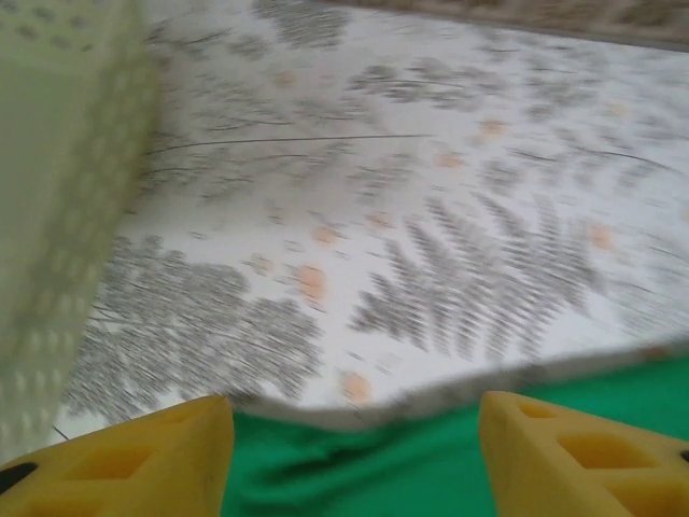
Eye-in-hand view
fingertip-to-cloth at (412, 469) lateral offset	3 centimetres to the right
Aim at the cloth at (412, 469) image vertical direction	Down
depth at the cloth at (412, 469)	20 centimetres
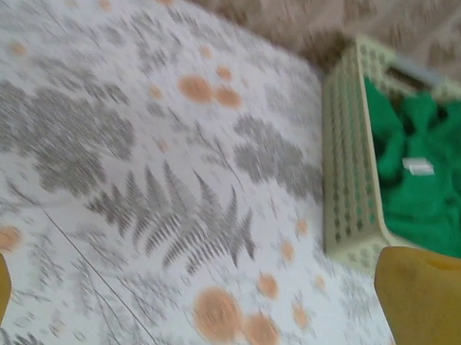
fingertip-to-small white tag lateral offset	23 centimetres to the right
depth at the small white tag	36 centimetres
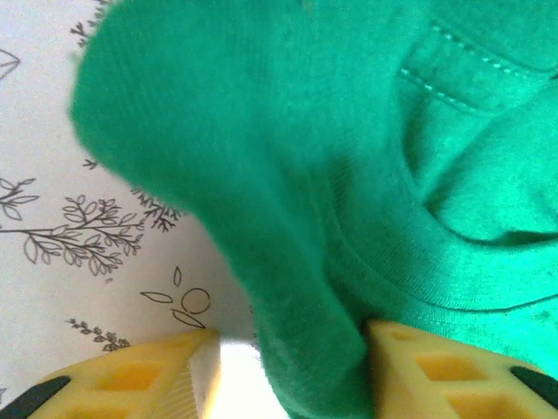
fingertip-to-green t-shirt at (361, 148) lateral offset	2 centimetres to the right
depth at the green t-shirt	9 centimetres
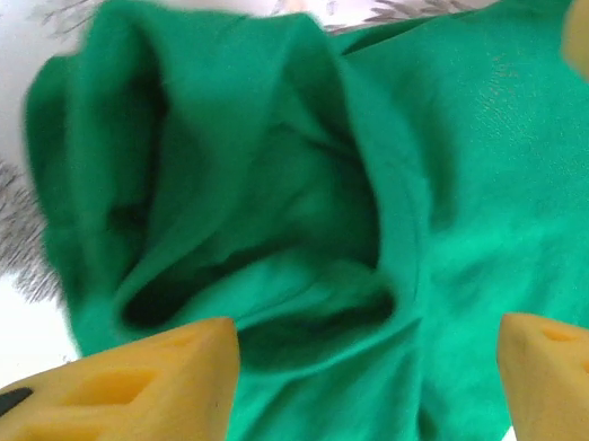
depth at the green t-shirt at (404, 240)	16 centimetres
